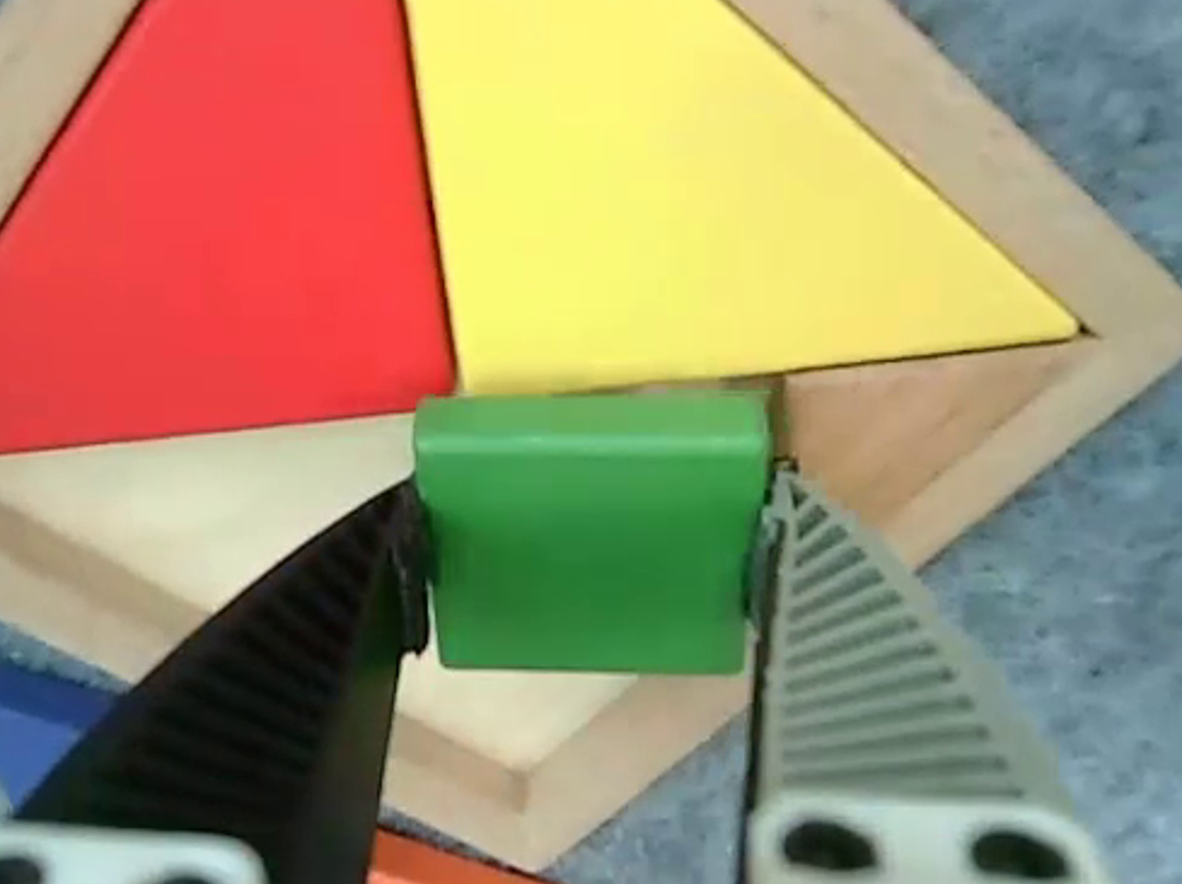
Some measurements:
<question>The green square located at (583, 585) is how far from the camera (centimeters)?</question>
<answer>12.5 cm.</answer>
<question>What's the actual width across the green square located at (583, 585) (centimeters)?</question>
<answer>3.6 cm.</answer>
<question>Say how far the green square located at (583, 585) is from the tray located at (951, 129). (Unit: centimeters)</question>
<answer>6.2 cm.</answer>
